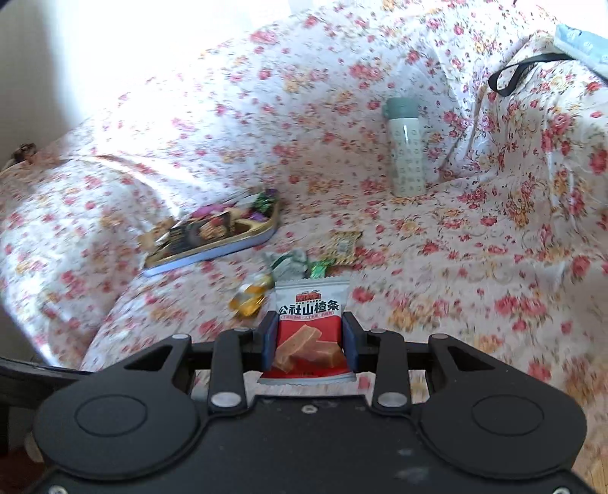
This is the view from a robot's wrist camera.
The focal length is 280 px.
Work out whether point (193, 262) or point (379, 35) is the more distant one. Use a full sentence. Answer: Between point (193, 262) and point (379, 35), the one lying at greater depth is point (193, 262).
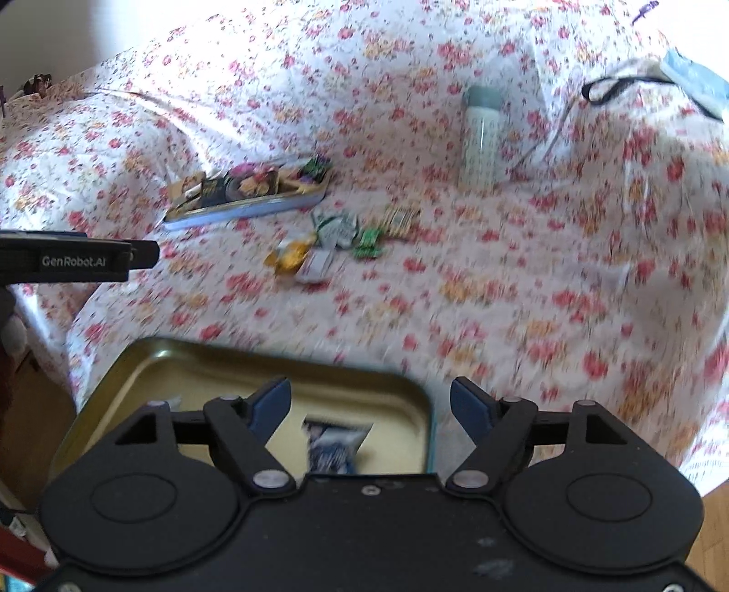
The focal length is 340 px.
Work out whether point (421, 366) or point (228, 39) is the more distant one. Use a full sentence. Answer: Between point (421, 366) and point (228, 39), the one lying at greater depth is point (228, 39).
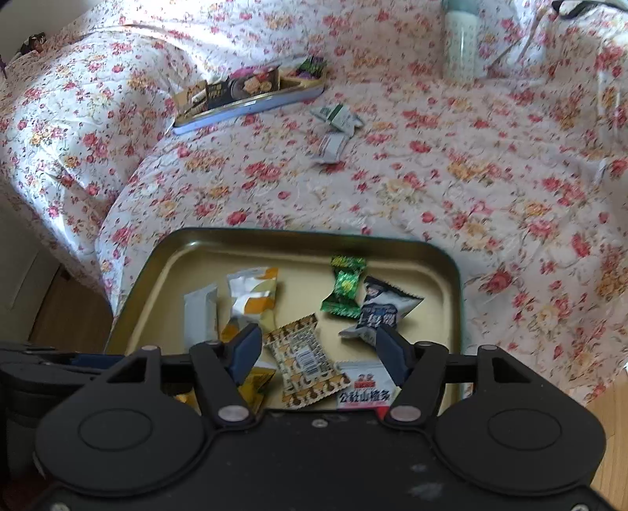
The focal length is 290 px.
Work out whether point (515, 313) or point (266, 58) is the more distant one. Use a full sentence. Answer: Between point (515, 313) and point (266, 58), the one lying at greater depth is point (266, 58).
